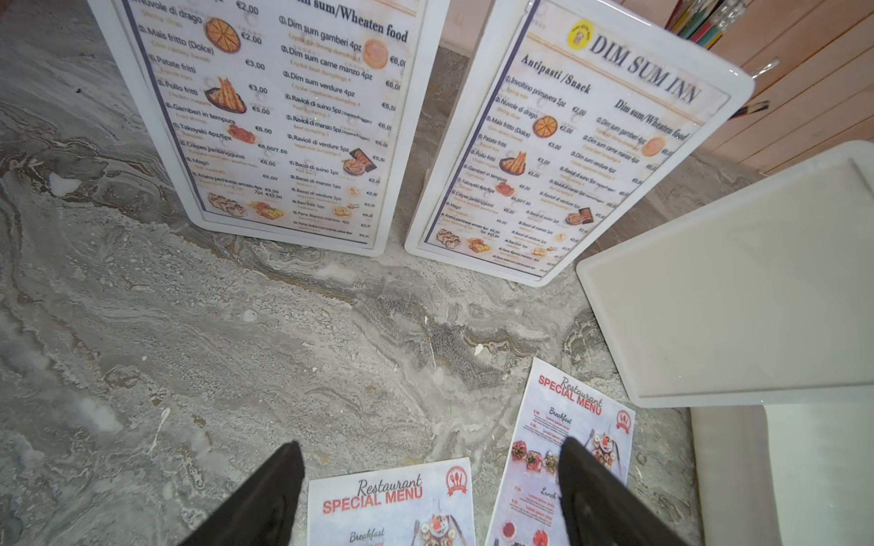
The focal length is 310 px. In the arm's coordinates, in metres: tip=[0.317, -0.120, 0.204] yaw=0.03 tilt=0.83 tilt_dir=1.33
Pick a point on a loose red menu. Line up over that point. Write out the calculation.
Loose red menu: at (392, 501)
Where the gripper would land: (368, 411)
Error right in the image ≈ 0.025 m
Error up in the image ≈ -0.067 m
Image right, in the arm's axes = (cos(yaw), sin(yaw)) = (cos(0.03), sin(0.03)) = (1.000, 0.030)
Image up, in the arm's axes = (-sin(yaw), cos(yaw)) = (-0.030, 1.000)
Move = error right × image right + error up × image up = 0.025 × (1.000, 0.030) + (-0.067) × (-0.030, 1.000) = (0.027, -0.066) m
New position = tip + move = (0.317, -0.120) + (0.027, -0.066) = (0.344, -0.186) m
Distance to move = √(0.027² + (-0.066)²) = 0.071 m
Lined up before moving (within 0.02 m)? 0.071 ≥ 0.02, so no
